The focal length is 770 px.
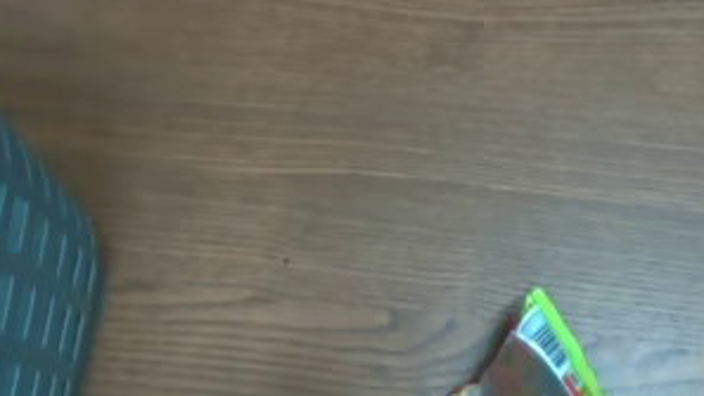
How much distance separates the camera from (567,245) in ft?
1.582

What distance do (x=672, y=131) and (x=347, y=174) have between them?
22.0cm

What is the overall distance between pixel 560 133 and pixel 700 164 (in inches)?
3.79

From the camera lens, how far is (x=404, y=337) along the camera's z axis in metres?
0.474

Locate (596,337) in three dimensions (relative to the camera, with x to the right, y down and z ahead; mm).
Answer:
(152, 87, 459)

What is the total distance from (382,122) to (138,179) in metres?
0.162

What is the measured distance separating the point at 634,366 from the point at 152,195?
326 mm

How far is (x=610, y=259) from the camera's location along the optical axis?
0.475m

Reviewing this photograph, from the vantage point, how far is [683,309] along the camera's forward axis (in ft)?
1.502

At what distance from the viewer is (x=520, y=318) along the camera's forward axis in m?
0.425

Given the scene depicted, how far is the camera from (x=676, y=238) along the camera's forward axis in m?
0.474

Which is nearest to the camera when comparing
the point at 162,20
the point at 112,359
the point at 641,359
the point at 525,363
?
the point at 525,363

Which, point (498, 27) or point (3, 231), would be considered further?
point (498, 27)

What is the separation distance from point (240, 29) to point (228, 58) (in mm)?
23

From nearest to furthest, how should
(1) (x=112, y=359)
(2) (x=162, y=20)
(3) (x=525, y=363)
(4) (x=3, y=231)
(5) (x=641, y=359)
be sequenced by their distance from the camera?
(4) (x=3, y=231)
(3) (x=525, y=363)
(5) (x=641, y=359)
(1) (x=112, y=359)
(2) (x=162, y=20)

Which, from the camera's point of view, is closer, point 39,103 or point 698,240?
point 698,240

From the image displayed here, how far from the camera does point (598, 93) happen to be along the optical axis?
1.695 ft

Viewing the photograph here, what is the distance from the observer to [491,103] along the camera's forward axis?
1.718ft

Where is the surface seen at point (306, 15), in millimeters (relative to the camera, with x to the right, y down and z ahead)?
(-27, -124, 562)

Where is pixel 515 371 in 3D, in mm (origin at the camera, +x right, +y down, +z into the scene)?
(91, 96, 416)

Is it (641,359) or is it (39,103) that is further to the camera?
(39,103)

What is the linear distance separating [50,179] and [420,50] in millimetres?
248

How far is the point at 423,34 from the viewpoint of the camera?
54.8 centimetres
